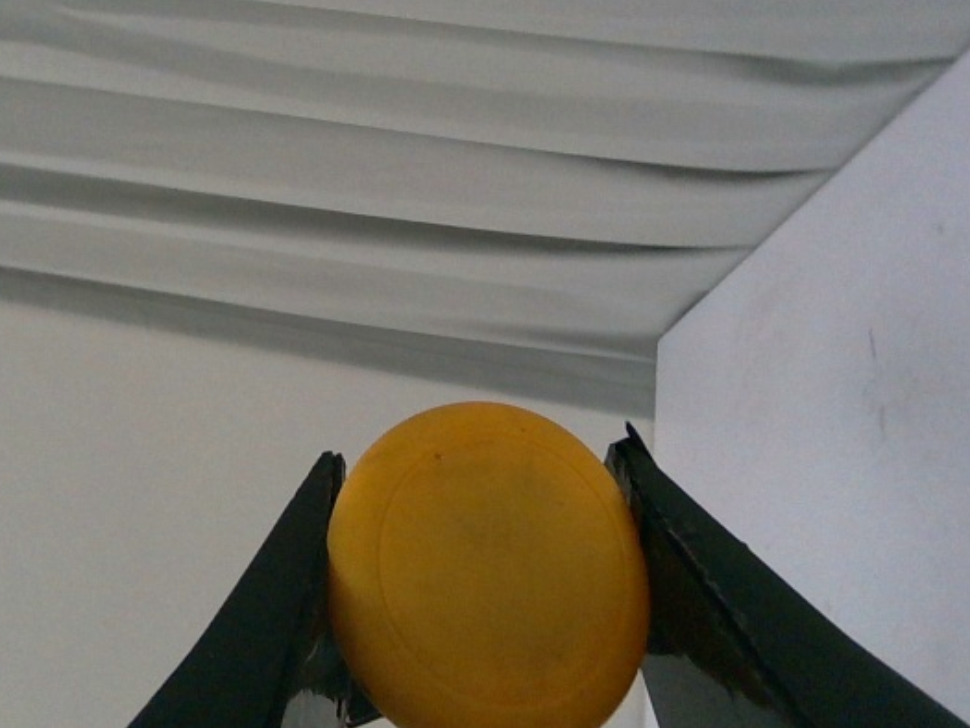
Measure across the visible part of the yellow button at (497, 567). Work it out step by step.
True size ≈ 3.5 cm
Edges: (331, 567), (643, 567)
Size in the image = 643 - 331 = 312 px
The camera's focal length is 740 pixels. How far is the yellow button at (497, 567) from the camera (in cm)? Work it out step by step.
Distance = focal length · true size / size in the image = 740 · 3.5 / 312 = 8.3 cm
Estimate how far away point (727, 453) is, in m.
0.631
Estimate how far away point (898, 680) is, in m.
0.061
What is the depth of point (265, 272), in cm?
74.6
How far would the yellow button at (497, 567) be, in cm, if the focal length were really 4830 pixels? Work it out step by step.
Distance = focal length · true size / size in the image = 4830 · 3.5 / 312 = 54.2 cm
